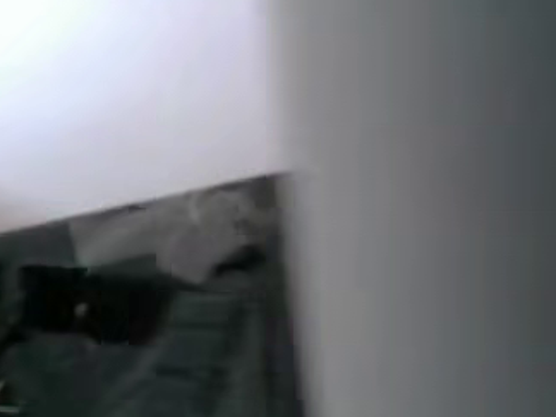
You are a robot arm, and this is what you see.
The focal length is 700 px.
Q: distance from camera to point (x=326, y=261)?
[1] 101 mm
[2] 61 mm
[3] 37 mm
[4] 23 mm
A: 2
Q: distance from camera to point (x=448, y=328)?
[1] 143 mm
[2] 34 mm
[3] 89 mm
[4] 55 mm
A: 4
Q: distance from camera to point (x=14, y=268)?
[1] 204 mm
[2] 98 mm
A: 1
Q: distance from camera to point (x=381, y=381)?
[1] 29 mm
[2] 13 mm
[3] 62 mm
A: 3
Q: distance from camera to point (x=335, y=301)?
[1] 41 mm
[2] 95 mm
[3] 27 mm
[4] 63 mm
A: 4
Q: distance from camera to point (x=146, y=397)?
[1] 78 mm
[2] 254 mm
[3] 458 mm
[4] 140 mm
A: 1
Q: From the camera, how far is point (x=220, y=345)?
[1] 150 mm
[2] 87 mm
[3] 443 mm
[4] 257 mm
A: 2
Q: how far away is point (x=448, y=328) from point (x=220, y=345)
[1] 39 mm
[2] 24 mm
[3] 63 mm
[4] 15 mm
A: 1
